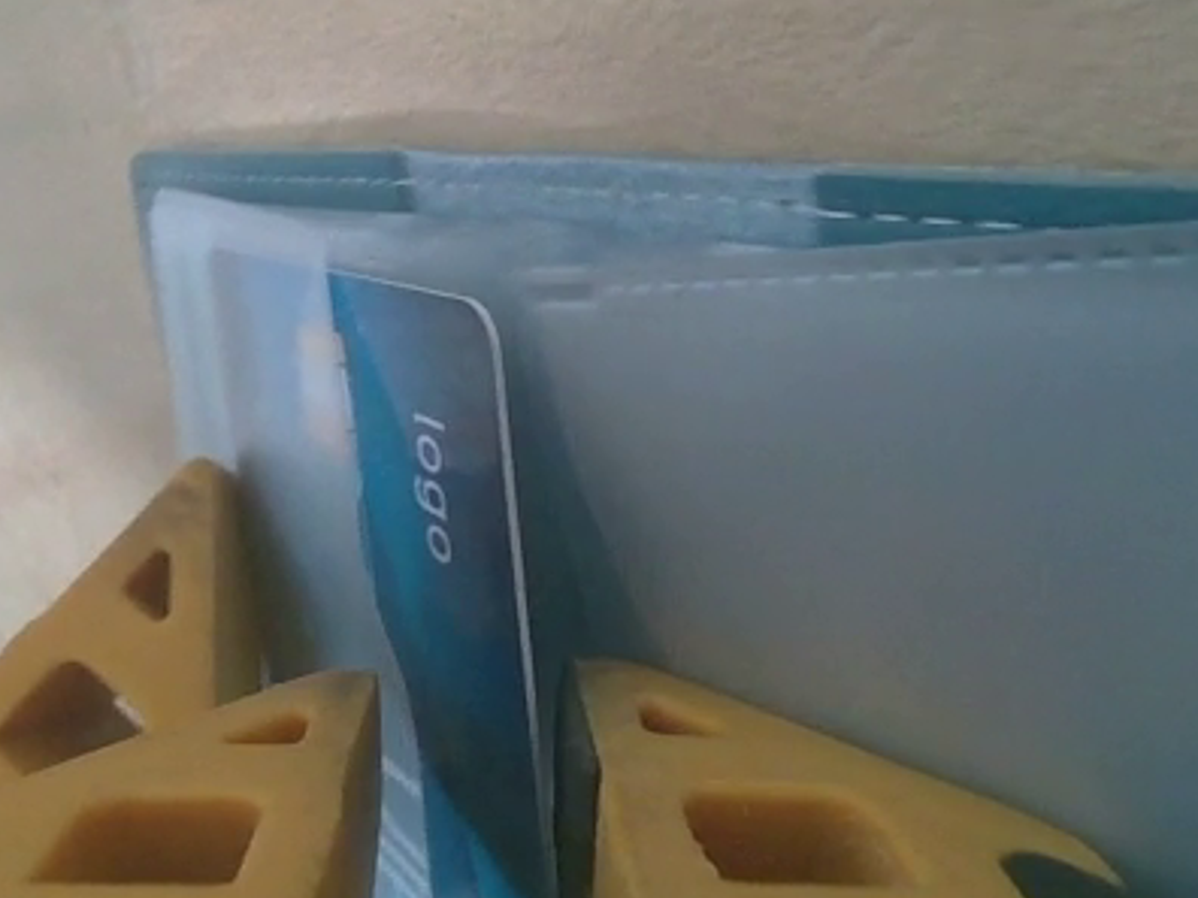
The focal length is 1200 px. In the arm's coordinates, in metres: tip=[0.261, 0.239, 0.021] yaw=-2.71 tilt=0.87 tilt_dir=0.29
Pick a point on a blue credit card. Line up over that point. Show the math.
Blue credit card: pixel (425, 479)
Spot straight below the gripper: (500, 706)
Offset right in the picture ~ -0.010 m
Offset up in the picture ~ 0.016 m
Picture right, in the arm's axes = (cos(yaw), sin(yaw)) = (cos(-2.71), sin(-2.71)) = (-0.908, -0.418)
Picture up, in the arm's axes = (-sin(yaw), cos(yaw)) = (0.418, -0.908)
Move = offset right * picture right + offset up * picture up = -0.010 * (-0.908, -0.418) + 0.016 * (0.418, -0.908) = (0.016, -0.010) m
Goal = tip + move = (0.261, 0.239) + (0.016, -0.010) = (0.277, 0.229) m
Distance to move = sqrt(0.016**2 + (-0.010)**2) = 0.019 m
Lined up before moving (within 0.02 m)? 0.019 < 0.02, so yes
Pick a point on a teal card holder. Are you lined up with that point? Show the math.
Teal card holder: pixel (1084, 479)
Spot straight below the gripper: (500, 706)
Offset right in the picture ~ 0.036 m
Offset up in the picture ~ 0.033 m
Picture right, in the arm's axes = (cos(yaw), sin(yaw)) = (cos(-2.71), sin(-2.71)) = (-0.908, -0.418)
Picture up, in the arm's axes = (-sin(yaw), cos(yaw)) = (0.418, -0.908)
Move = offset right * picture right + offset up * picture up = 0.036 * (-0.908, -0.418) + 0.033 * (0.418, -0.908) = (-0.019, -0.045) m
Goal = tip + move = (0.261, 0.239) + (-0.019, -0.045) = (0.242, 0.194) m
Distance to move = sqrt((-0.019)**2 + (-0.045)**2) = 0.049 m
Lined up (within 0.02 m)? 0.049 >= 0.02, so no
